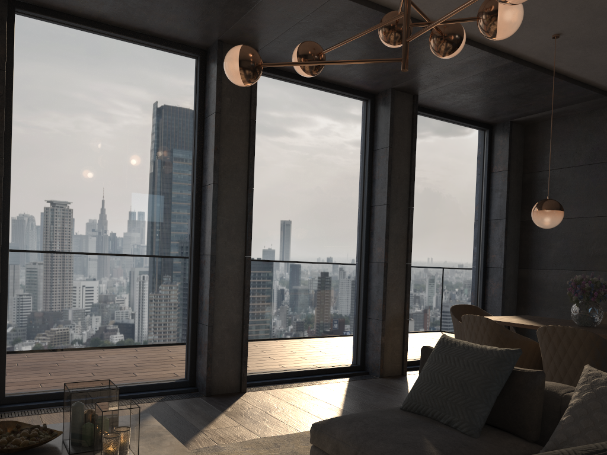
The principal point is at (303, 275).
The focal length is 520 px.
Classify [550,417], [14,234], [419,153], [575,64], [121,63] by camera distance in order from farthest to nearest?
[419,153] > [575,64] > [121,63] > [14,234] > [550,417]

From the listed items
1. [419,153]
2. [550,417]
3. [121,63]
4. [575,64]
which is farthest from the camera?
[419,153]

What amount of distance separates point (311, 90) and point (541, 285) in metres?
3.61

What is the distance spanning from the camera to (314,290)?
210 inches

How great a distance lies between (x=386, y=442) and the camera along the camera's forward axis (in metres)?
2.36

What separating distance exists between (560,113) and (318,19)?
3.54 meters

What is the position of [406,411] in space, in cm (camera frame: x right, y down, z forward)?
(56, 73, 282)

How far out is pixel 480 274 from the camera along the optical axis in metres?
6.66

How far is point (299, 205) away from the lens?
17.1 ft

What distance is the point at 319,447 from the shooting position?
2659 mm

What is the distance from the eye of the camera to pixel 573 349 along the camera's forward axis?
124 inches

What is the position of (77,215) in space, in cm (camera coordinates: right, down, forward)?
(-178, -47, 413)

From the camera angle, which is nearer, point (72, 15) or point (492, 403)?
point (492, 403)

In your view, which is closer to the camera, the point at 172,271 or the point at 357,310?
the point at 172,271

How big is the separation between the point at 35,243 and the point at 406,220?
3.56 metres

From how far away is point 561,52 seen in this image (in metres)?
4.50

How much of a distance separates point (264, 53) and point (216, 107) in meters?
0.71

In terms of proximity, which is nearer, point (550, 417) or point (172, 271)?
point (550, 417)

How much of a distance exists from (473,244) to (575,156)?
151 centimetres

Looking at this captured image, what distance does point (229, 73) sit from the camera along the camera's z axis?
8.26 ft

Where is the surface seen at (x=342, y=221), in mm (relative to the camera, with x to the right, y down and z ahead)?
(414, -569, 5494)

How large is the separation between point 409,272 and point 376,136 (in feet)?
4.90

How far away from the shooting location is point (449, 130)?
6.28 metres
